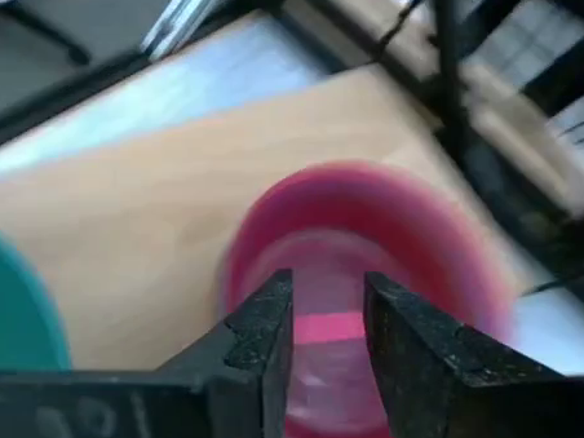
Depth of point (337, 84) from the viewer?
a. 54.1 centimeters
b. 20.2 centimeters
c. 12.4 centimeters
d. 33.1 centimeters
d.
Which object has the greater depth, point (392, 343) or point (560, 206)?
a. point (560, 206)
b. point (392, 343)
a.
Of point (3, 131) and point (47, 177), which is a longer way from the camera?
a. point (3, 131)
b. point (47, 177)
a.
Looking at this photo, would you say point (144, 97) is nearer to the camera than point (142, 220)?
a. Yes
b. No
b.
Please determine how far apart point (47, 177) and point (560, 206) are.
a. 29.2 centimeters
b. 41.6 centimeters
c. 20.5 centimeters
b.
